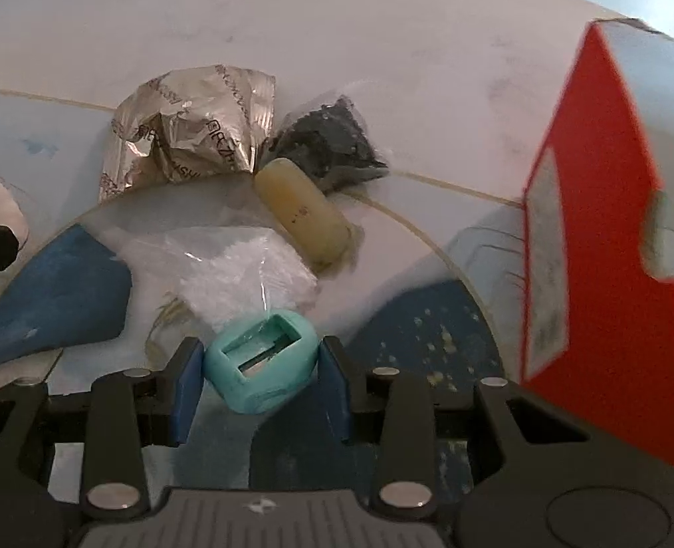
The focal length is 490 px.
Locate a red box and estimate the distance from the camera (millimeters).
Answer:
(597,213), 154 millimeters

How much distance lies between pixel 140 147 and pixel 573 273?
0.640 feet

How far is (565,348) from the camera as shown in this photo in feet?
0.536

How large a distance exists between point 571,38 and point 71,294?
0.402 metres

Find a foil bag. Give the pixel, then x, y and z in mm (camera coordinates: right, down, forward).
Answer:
(193, 126), at (-65, -67, 214)

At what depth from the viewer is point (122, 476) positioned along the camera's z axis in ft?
0.194

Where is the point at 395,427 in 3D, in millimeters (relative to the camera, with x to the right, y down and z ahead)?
(10, 25, 78)

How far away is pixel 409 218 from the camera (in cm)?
24.4

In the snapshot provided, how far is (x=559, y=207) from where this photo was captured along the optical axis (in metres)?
0.194

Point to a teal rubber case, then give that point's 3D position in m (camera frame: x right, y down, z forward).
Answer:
(261,370), at (-0.020, 0.026, 0.134)

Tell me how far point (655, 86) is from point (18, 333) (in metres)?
0.314

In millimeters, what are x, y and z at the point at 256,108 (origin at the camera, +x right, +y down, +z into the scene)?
(-40, -85, 246)

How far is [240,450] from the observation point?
182mm

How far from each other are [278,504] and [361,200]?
202 mm

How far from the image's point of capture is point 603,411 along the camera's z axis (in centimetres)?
12.5

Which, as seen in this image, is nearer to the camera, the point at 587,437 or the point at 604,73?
the point at 587,437

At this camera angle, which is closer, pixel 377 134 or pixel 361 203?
pixel 361 203

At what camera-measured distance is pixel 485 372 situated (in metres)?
0.204

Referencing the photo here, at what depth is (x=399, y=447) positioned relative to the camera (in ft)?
0.238

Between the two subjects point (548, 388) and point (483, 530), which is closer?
point (483, 530)
